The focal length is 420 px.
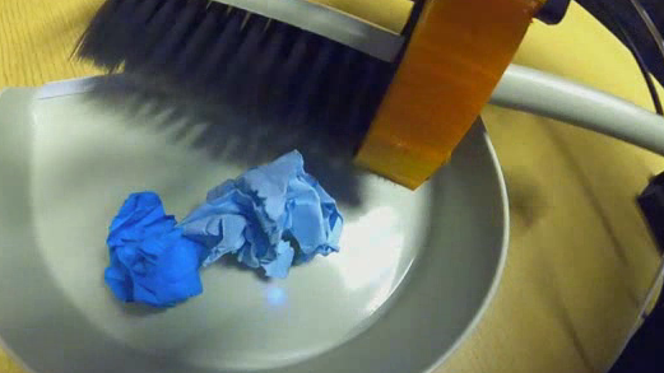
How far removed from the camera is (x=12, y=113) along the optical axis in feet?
0.411

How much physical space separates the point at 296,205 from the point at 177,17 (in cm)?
9.2

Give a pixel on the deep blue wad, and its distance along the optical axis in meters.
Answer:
[151,251], 0.119 meters

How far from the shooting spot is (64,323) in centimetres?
11.1

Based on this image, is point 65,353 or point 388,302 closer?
point 65,353

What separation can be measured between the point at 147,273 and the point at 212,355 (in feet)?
0.138

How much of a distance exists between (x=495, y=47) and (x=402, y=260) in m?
0.097

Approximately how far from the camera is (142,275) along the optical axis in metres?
0.118

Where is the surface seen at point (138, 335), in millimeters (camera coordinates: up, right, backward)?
(-60, -68, -124)

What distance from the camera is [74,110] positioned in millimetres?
142

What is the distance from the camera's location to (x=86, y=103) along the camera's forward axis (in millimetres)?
144

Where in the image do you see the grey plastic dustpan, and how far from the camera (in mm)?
(431,287), 144 mm

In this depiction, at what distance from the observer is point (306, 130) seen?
15.5 cm

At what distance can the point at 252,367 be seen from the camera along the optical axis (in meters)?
0.128

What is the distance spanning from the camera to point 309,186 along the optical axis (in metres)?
0.137

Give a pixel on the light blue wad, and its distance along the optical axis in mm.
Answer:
[272,211], 128 mm

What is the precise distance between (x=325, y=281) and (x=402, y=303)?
0.100 feet

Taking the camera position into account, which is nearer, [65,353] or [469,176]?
[65,353]

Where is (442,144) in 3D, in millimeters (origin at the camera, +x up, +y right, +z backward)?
(14, 33, -117)

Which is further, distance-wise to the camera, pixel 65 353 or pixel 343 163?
pixel 343 163
